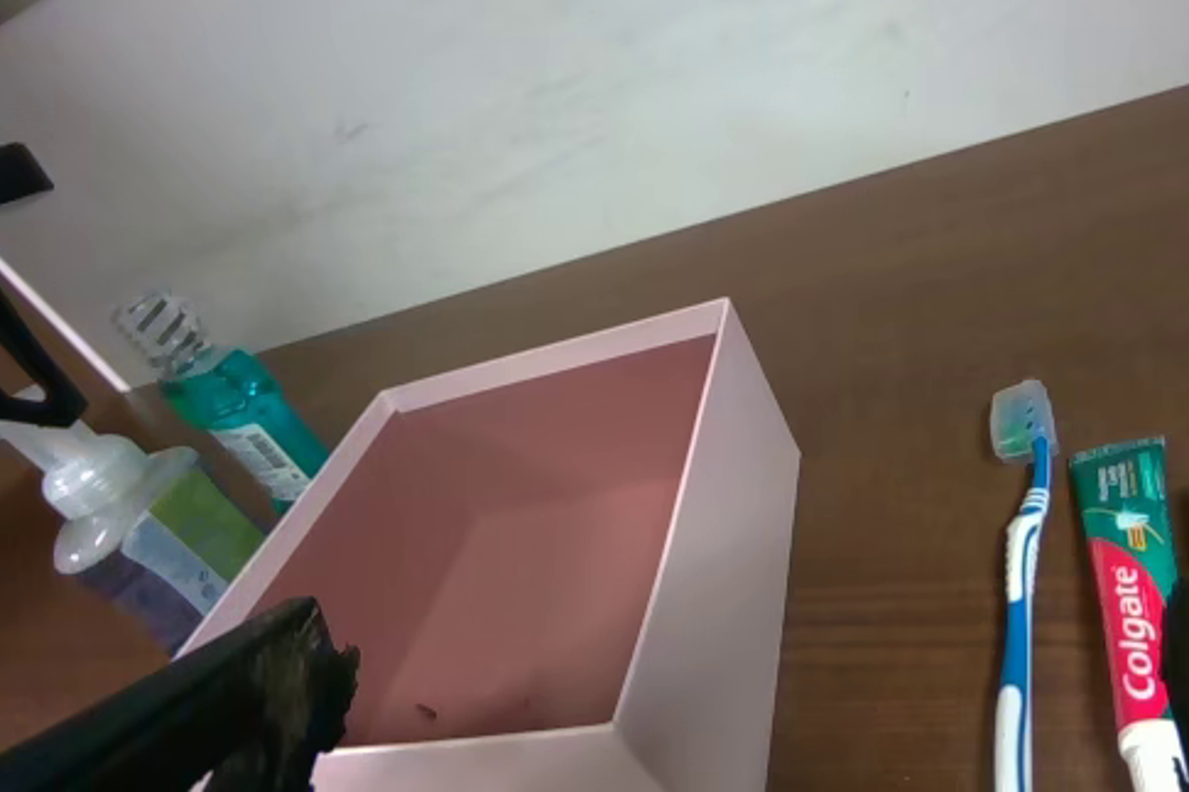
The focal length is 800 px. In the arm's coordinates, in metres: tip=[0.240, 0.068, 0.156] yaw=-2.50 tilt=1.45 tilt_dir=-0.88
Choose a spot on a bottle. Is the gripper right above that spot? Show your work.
Bottle: at (216, 383)
Going straight down, the gripper lands: below the picture
Error right in the picture: about -0.304 m
Error up in the picture: about 0.280 m
Picture right, in the arm's axes = (cos(yaw), sin(yaw)) = (cos(-2.50), sin(-2.50)) = (-0.801, -0.598)
Picture up, in the arm's axes = (-sin(yaw), cos(yaw)) = (0.598, -0.801)
Move = error right * picture right + error up * picture up = -0.304 * (-0.801, -0.598) + 0.280 * (0.598, -0.801) = (0.411, -0.042) m
New position = tip + move = (0.240, 0.068) + (0.411, -0.042) = (0.651, 0.026) m
Distance to move = sqrt(0.411^2 + (-0.042)^2) = 0.413 m
Lined up (within 0.02 m)? 0.413 >= 0.02, so no
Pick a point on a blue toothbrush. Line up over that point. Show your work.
Blue toothbrush: at (1023, 413)
Going straight down, the gripper lands: below the picture
Error right in the picture: about 0.074 m
Error up in the picture: about 0.202 m
Picture right, in the arm's axes = (cos(yaw), sin(yaw)) = (cos(-2.50), sin(-2.50)) = (-0.801, -0.598)
Picture up, in the arm's axes = (-sin(yaw), cos(yaw)) = (0.598, -0.801)
Move = error right * picture right + error up * picture up = 0.074 * (-0.801, -0.598) + 0.202 * (0.598, -0.801) = (0.062, -0.206) m
New position = tip + move = (0.240, 0.068) + (0.062, -0.206) = (0.302, -0.138) m
Distance to move = sqrt(0.062^2 + (-0.206)^2) = 0.215 m
Already lined up (within 0.02 m)? 0.215 >= 0.02, so no
